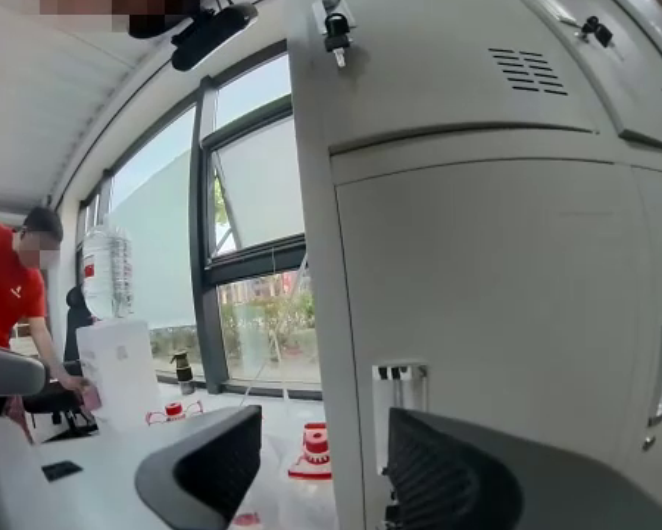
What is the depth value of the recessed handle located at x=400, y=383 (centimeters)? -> roughly 14.5 cm
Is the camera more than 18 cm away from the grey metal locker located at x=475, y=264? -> no
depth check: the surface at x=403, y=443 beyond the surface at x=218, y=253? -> no
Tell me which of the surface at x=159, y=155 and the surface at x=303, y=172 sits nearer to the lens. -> the surface at x=303, y=172
